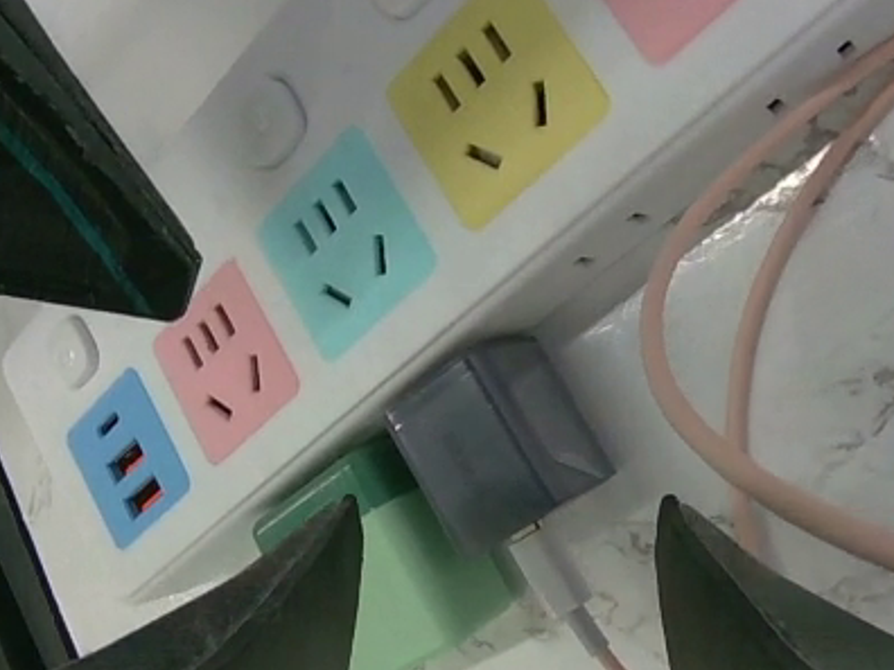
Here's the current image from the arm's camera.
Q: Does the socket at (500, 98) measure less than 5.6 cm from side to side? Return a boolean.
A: true
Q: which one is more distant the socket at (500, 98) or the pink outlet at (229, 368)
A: The pink outlet is more distant.
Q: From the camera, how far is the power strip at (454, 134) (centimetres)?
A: 15.7 cm, roughly.
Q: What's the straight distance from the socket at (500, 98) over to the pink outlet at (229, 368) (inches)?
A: Just about 3.3 in.
